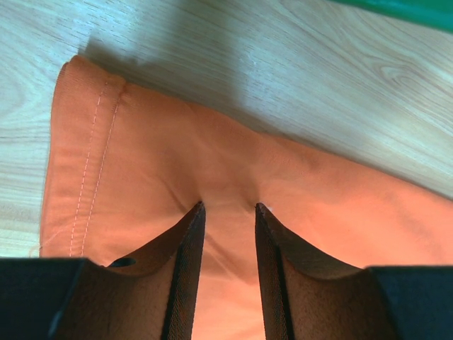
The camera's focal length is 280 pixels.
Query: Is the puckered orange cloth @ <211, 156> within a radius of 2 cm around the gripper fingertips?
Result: No.
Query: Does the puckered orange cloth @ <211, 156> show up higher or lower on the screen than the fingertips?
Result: Higher.
